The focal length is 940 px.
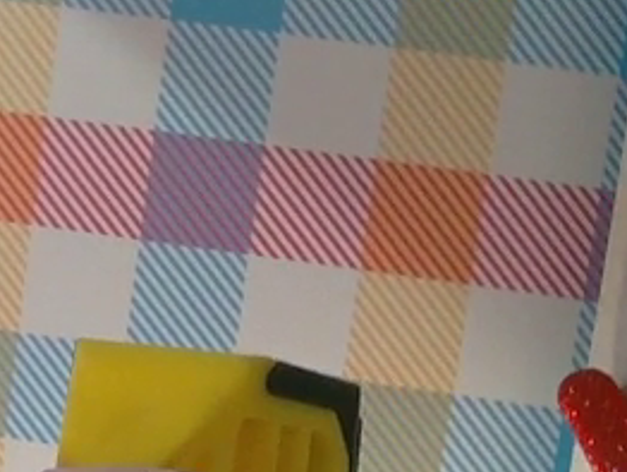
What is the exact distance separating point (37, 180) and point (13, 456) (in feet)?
0.740

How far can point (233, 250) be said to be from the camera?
0.750 m

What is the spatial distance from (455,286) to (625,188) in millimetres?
142

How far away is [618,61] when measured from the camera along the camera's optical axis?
786mm

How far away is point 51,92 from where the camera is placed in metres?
0.732

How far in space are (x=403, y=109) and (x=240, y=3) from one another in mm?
152

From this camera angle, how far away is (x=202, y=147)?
74.7cm

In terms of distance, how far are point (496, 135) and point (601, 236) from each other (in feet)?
0.372

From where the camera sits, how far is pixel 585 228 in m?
0.784

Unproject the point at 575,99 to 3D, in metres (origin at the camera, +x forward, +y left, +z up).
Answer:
(0.782, -0.197, 0.104)

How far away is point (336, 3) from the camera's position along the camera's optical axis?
759 mm

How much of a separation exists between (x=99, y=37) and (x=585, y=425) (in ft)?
1.473

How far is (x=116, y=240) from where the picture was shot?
73.9 cm

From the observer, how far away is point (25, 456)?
73.3 cm

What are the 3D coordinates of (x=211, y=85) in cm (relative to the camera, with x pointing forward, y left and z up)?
(74.7, 8.2, 11.9)

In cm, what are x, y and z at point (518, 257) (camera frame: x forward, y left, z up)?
(77.8, -15.5, -1.8)

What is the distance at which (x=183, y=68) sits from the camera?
2.442ft

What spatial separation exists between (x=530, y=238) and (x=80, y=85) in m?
0.373
